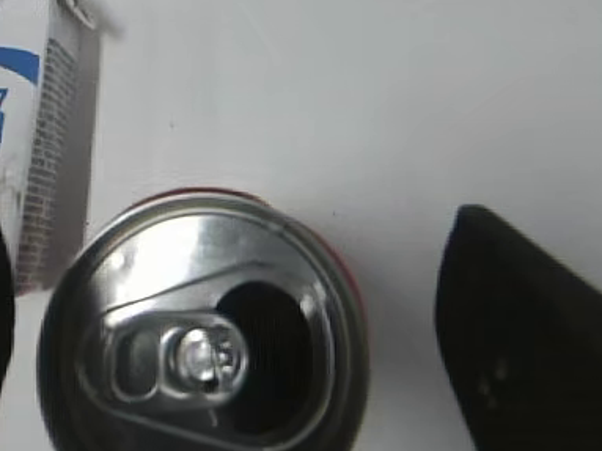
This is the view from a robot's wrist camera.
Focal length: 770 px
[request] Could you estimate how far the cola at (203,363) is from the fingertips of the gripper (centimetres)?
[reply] 1.5 cm
